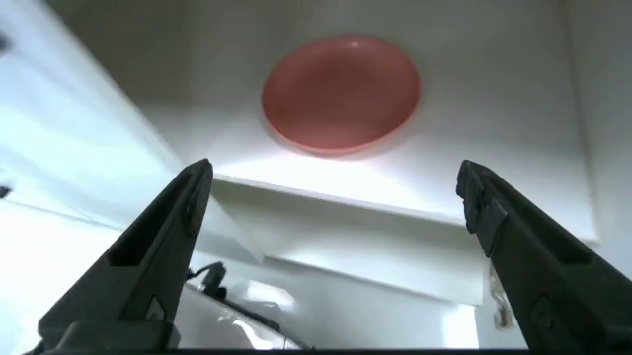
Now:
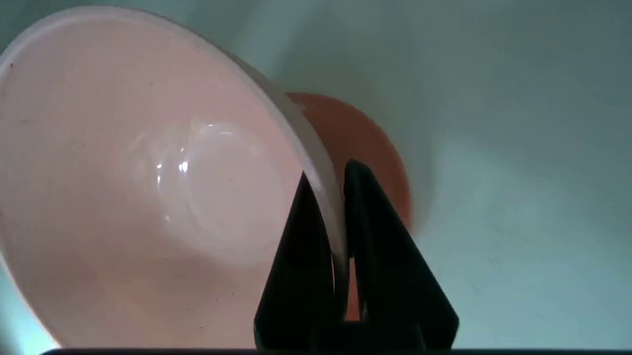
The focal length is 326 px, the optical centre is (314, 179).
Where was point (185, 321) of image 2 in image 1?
[306, 123]
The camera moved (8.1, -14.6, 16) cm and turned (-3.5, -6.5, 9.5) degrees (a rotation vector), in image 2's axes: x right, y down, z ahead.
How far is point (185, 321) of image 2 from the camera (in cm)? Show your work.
In image 1: (306, 123)
Lens distortion: small
Without the rotation = (306, 123) rotated by (3.5, 6.5, -9.5) degrees = (332, 101)
Disparity in y = 101 − 321 = -220 px
Pixels from centre = 101 − 179 = -78 px
Depth = (focal length × move down − pixels from centre × move ahead) ÷ disparity = (326 × (-14.6) − (-78) × 16) ÷ (-220) = (-4759.6 − (-1248)) ÷ (-220) = -3511.6 ÷ (-220) = 16.0 cm
